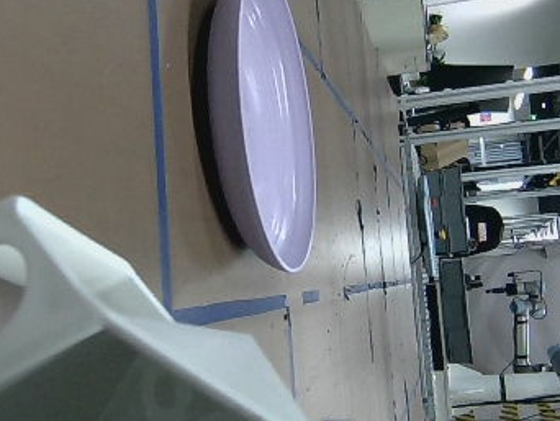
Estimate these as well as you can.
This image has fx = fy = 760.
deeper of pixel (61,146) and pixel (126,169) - pixel (126,169)
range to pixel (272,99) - 55.4 cm
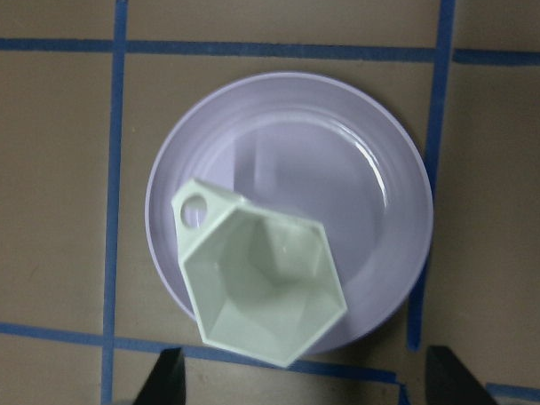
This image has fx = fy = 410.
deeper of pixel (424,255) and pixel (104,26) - pixel (104,26)
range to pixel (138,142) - 32.0 cm
